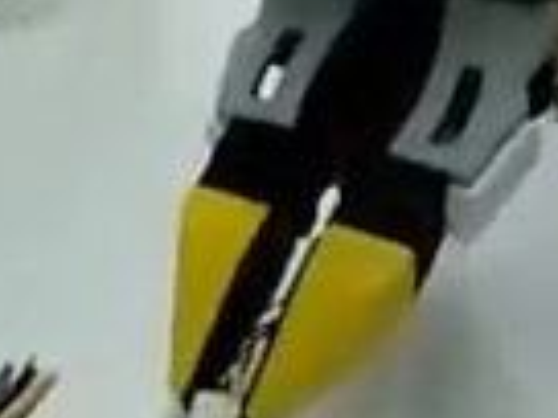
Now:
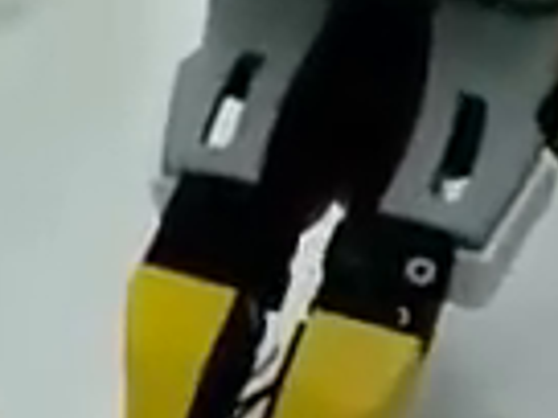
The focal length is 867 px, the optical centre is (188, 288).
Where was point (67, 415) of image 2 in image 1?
[143, 376]
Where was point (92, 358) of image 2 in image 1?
[164, 324]
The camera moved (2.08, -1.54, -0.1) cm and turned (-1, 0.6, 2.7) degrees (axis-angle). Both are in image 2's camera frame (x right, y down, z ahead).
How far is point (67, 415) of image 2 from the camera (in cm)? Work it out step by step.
In image 1: (143, 376)
Lens distortion: small
Corrected for the turn = (143, 376) rotated by (1, -0.6, -2.7) degrees = (138, 363)
Parallax in x = 138 - 67 = 71 px
Pixels from centre = 138 - 188 = -50 px
Depth = (focal length × move right - pixels from centre × move ahead) / parallax = (867 × 2.08 - (-50) × (-0.1)) / 71 = (1803.36 - 5) / 71 = 1798.36 / 71 = 25.3 cm
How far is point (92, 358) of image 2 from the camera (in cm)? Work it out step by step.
In image 1: (164, 324)
Lens distortion: small
Corrected for the turn = (164, 324) rotated by (1, -0.6, -2.7) degrees = (156, 310)
Parallax in x = 156 - 92 = 64 px
Pixels from centre = 156 - 188 = -32 px
Depth = (focal length × move right - pixels from centre × move ahead) / parallax = (867 × 2.08 - (-32) × (-0.1)) / 64 = (1803.36 - 3.2) / 64 = 1800.16 / 64 = 28.1 cm
